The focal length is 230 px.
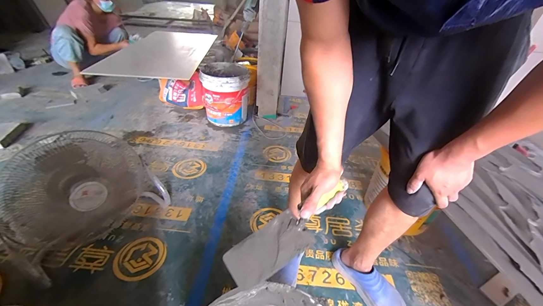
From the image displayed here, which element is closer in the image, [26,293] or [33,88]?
[26,293]

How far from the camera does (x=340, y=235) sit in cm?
96.9

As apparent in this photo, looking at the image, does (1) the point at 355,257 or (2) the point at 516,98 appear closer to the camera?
(2) the point at 516,98

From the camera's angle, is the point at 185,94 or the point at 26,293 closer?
the point at 26,293

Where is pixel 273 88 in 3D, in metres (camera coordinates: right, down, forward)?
(0.012, -0.451, 1.620)

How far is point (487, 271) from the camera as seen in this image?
859 mm

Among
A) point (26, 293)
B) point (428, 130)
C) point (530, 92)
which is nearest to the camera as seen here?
point (530, 92)

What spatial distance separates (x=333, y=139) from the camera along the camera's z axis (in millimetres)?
463

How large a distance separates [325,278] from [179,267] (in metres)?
0.511

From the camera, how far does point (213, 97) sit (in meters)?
1.451

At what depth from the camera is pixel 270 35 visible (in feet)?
4.581

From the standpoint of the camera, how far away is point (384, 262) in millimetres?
872

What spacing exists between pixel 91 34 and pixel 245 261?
2.327m

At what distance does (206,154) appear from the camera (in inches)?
52.53

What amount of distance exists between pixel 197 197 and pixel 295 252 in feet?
2.358

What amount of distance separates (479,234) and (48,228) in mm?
1326

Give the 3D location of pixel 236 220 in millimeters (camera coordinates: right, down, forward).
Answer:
(-148, 284, 978)

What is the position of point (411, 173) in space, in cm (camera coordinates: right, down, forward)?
(30.6, 4.5, 51.0)

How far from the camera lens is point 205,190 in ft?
3.649

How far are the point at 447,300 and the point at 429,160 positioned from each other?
63.4 cm

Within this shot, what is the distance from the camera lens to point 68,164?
74.8cm

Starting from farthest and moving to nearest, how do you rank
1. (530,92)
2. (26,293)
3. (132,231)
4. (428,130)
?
(132,231) → (26,293) → (428,130) → (530,92)

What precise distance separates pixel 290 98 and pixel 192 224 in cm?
136.1
